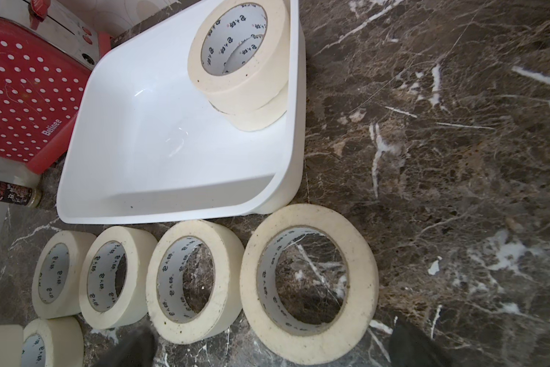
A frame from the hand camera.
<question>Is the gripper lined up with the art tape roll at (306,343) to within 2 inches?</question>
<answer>no</answer>
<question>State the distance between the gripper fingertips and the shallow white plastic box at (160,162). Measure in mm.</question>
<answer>337</answer>
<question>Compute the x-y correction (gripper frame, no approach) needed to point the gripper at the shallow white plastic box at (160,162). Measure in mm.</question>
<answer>left 174, down 33</answer>
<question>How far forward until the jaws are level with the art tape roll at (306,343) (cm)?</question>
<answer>5.8</answer>
